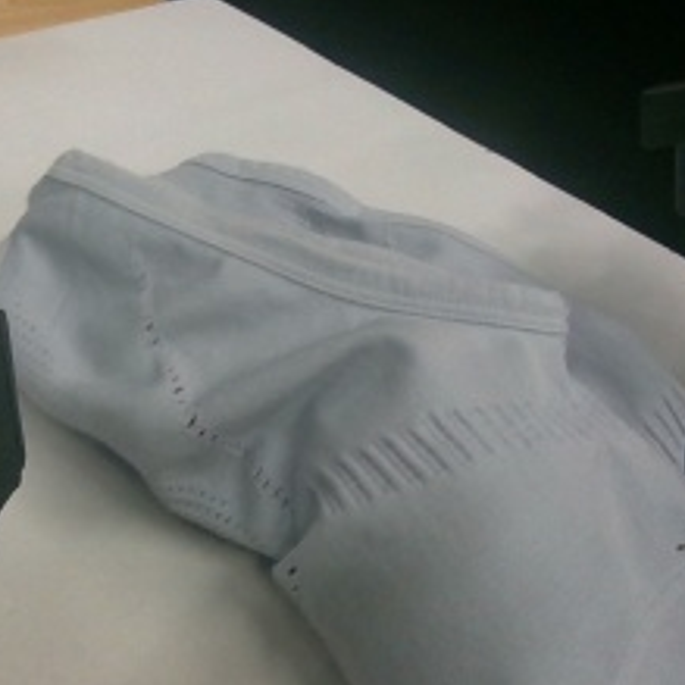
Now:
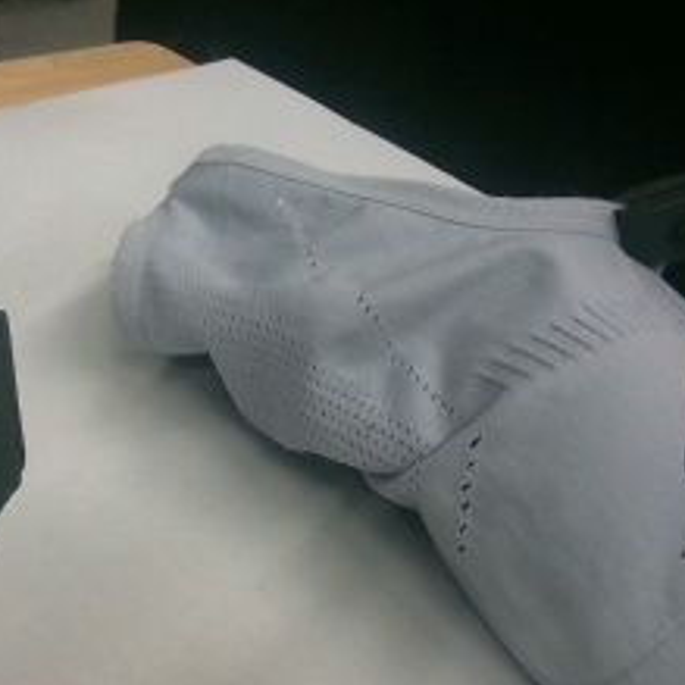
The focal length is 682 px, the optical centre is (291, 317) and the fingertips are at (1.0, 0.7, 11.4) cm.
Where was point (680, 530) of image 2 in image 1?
[674, 527]
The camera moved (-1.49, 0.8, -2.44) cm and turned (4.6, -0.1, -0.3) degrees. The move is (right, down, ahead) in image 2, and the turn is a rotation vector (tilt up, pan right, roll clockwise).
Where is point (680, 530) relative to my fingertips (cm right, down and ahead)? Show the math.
Match in image 1: (674, 527)
Lens distortion: small
Without the rotation = (674, 527) rotated by (-4.6, 0.1, 0.3) degrees = (685, 591)
Parallax in y = 591 - 530 = 61 px
Pixels from centre = 591 - 317 = 274 px
Depth = (focal length × move down - pixels from centre × move ahead) / parallax = (682 × 0.8 - 274 × (-2.44)) / 61 = (545.6 - (-668.56)) / 61 = 1214.16 / 61 = 19.9 cm
Right of the camera = (x - centre x) × depth / focal length = (680 - 291) × 19.9 / 682 = 11.4 cm
Down from the camera = (y - centre y) × depth / focal length = (530 - 317) × 19.9 / 682 = 6.2 cm
From the fingertips = (right, down, depth) - fingertips = (11.4, 6.2, 19.9) - (1.0, 0.7, 11.4) = (10.4, 5.5, 8.5) cm
Between the fingers? no
